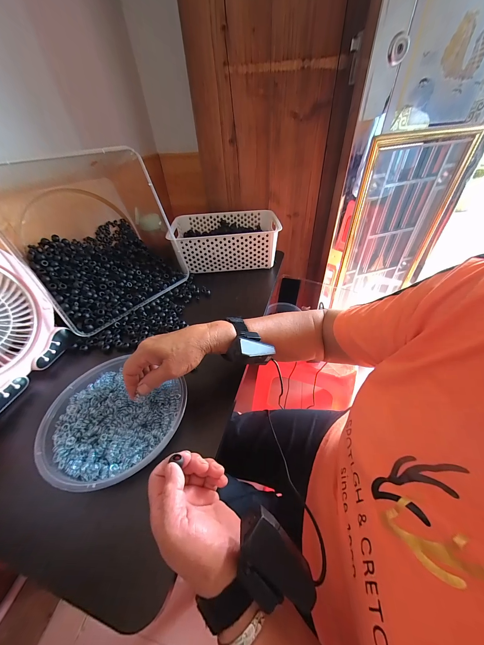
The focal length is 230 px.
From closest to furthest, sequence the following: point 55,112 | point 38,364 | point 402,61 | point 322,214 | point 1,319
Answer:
point 1,319 < point 38,364 < point 402,61 < point 55,112 < point 322,214

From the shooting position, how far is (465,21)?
18.57 inches

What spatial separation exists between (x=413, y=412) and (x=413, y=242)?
91.2 centimetres

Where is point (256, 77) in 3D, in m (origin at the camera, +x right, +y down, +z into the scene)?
(0.035, -0.586, 0.540)

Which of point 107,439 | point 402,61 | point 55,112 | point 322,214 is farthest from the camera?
point 322,214

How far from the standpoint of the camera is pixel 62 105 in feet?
1.878

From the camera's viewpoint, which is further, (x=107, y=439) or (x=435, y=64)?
(x=435, y=64)

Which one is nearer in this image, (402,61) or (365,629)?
(365,629)

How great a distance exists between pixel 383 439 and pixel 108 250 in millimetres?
655

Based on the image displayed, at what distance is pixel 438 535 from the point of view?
0.146 meters

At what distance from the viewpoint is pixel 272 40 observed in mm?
523

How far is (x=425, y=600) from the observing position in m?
0.141

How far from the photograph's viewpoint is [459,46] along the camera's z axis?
19.67 inches

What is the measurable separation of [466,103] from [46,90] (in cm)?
105.8

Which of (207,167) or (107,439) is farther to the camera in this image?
(207,167)

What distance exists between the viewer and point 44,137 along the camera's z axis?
2.064 feet

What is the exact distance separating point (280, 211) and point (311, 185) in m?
0.129

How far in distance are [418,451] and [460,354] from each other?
8.7 centimetres

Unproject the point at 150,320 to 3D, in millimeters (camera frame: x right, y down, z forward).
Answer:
(-203, -3, 499)

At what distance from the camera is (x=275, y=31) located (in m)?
0.487

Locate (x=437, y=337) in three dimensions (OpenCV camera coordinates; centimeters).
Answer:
(17.5, 1.4, 20.1)

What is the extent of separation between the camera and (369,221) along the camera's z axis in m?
0.744

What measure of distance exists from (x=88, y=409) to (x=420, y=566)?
1.247 ft
